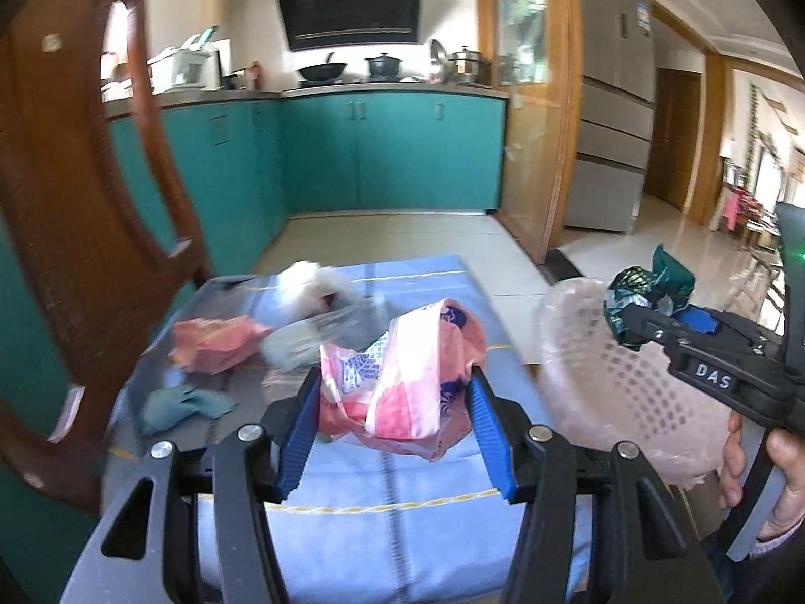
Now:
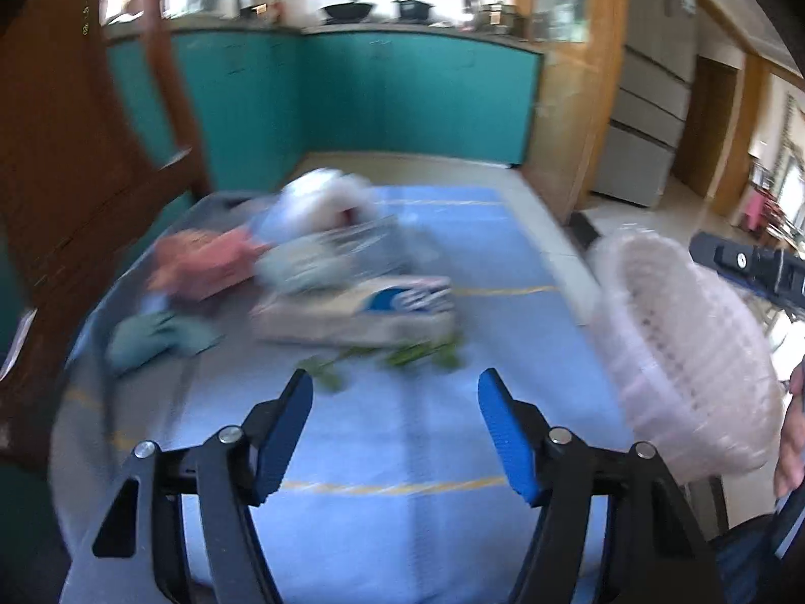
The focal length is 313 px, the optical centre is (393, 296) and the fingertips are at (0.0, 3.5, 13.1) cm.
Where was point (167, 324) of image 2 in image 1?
[190, 395]
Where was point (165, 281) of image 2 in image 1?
[185, 360]
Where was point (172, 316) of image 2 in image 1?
[193, 389]
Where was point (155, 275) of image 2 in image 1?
[173, 354]
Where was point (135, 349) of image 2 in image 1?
[166, 414]
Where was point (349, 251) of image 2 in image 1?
[335, 333]
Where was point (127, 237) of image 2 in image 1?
[148, 322]
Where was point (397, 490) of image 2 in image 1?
[378, 509]
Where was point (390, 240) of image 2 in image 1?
[368, 319]
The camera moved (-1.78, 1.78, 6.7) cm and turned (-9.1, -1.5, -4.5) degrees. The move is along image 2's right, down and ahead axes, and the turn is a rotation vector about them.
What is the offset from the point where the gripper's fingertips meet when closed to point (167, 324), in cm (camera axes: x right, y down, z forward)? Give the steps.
Same point in image 1: (190, 395)
Lens distortion: large, but it mostly cancels out here
Corrected for the turn = (190, 395) rotated by (9.1, 1.5, 4.5) degrees = (203, 327)
Shift in x = 203 − 167 = 36 px
Pixels from centre = 203 − 393 = -190 px
Depth = (focal length × move right − pixels from centre × move ahead) ÷ shift = (313 × (-1.78) − (-190) × 6.7) ÷ 36 = (-557.14 − (-1273)) ÷ 36 = 715.86 ÷ 36 = 19.9 cm
Right of the camera ≈ -17.8 cm
Down from the camera ≈ 2.2 cm
From the fingertips = (right, down, depth) − fingertips = (-17.8, 2.2, 19.9) − (0.0, 3.5, 13.1) = (-17.8, -1.3, 6.8) cm
Between the fingers? no
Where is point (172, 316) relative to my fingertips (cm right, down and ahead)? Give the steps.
Same point in image 1: (193, 389)
Lens distortion: large, but it mostly cancels out here
Corrected for the turn = (193, 389) rotated by (9.1, 1.5, 4.5) degrees = (206, 321)
Shift in x = 206 − 172 = 34 px
Pixels from centre = 206 − 393 = -187 px
Depth = (focal length × move right − pixels from centre × move ahead) ÷ shift = (313 × (-1.78) − (-187) × 6.7) ÷ 34 = (-557.14 − (-1252.9)) ÷ 34 = 695.76 ÷ 34 = 20.5 cm
Right of the camera ≈ -17.7 cm
Down from the camera ≈ 1.6 cm
From the fingertips = (right, down, depth) − fingertips = (-17.7, 1.6, 20.5) − (0.0, 3.5, 13.1) = (-17.7, -1.9, 7.4) cm
Between the fingers? no
